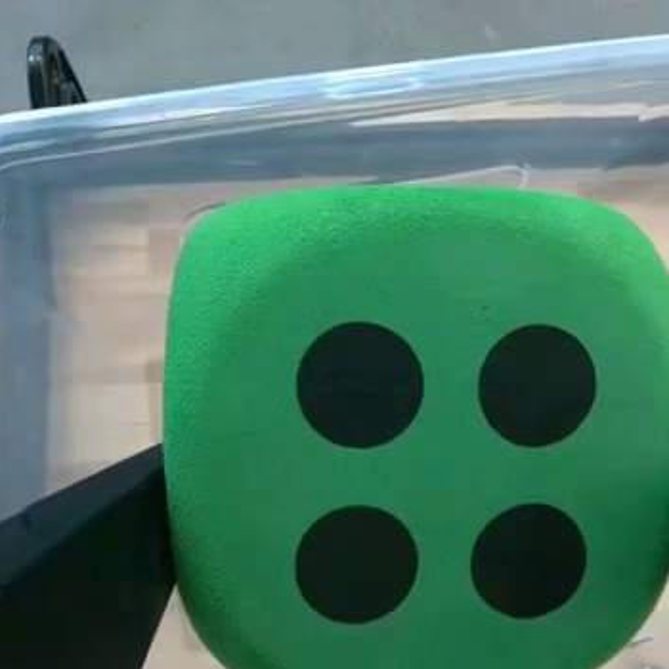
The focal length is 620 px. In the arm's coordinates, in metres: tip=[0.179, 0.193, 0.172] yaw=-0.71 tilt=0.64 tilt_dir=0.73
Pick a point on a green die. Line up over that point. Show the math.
Green die: at (425, 431)
Where the gripper would land: (426, 457)
Error right in the image ≈ -0.006 m
Error up in the image ≈ 0.000 m
Image right, in the arm's axes = (cos(yaw), sin(yaw)) = (cos(-0.71), sin(-0.71)) = (0.758, -0.652)
Image up, in the arm's axes = (-sin(yaw), cos(yaw)) = (0.652, 0.758)
Move = error right × image right + error up × image up = -0.006 × (0.758, -0.652) + 0.000 × (0.652, 0.758) = (-0.005, 0.004) m
Target = tip + move = (0.179, 0.193) + (-0.005, 0.004) = (0.174, 0.197) m
Distance to move = √((-0.005)² + 0.004²) = 0.006 m
Already lined up (within 0.02 m)? 0.006 < 0.02, so yes
